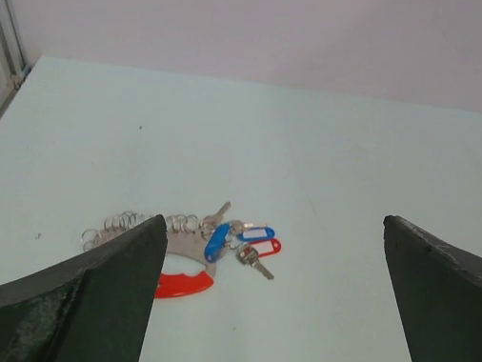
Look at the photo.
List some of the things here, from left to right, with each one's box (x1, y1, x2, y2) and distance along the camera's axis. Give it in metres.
- key with blue tag: [204, 223, 231, 263]; 0.437 m
- key with blue tag: [227, 220, 267, 236]; 0.469 m
- key with blue tag: [236, 226, 275, 243]; 0.469 m

